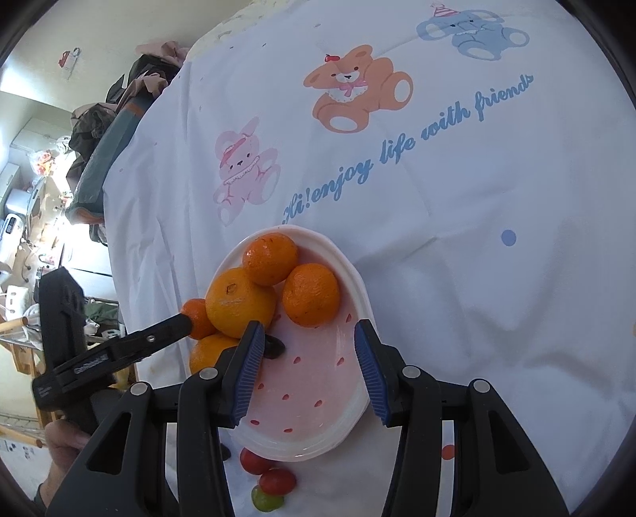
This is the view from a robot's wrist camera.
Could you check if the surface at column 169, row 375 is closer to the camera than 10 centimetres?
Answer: no
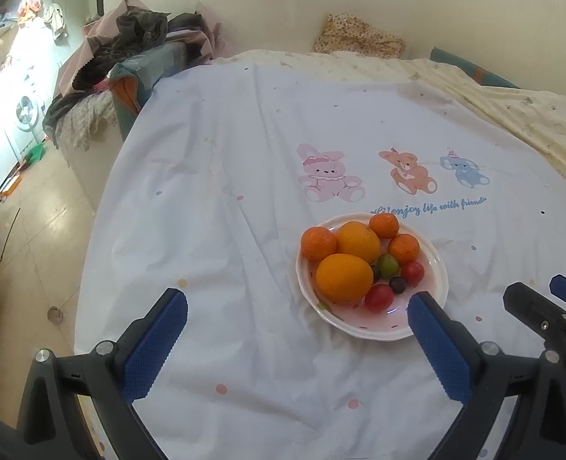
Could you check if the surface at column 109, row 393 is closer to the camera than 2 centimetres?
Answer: no
